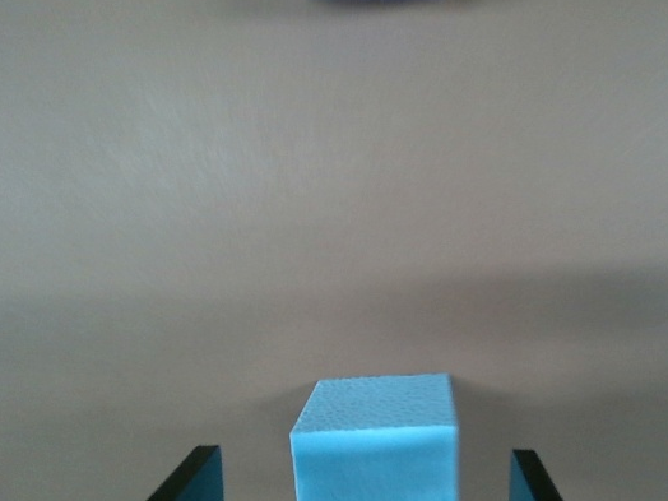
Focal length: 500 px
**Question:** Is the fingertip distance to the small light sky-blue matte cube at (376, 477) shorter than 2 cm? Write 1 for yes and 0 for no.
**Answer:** 1

